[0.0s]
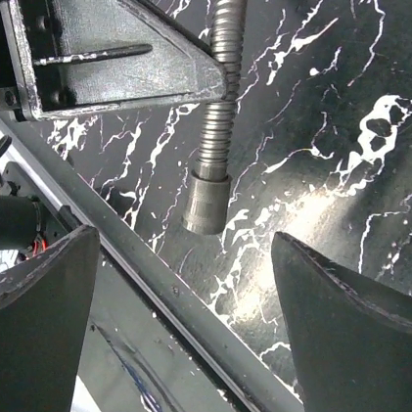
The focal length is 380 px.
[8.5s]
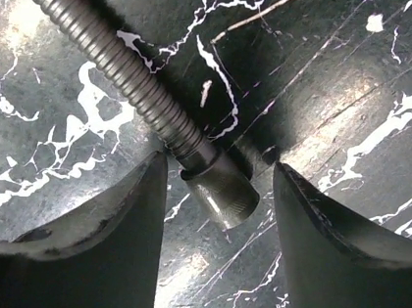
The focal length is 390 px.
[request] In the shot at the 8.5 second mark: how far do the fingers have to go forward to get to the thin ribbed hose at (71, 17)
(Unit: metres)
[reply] 0.024 meters
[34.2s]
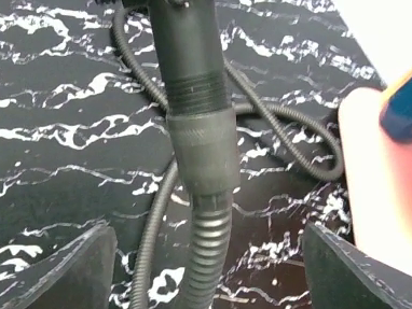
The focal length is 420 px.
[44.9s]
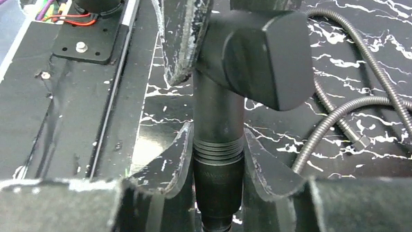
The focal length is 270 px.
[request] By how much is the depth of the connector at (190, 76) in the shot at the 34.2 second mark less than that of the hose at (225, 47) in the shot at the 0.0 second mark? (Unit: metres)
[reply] 0.037 meters
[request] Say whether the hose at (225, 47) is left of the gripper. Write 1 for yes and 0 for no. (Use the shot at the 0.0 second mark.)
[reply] 0
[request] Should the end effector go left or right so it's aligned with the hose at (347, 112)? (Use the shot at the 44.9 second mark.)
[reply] right
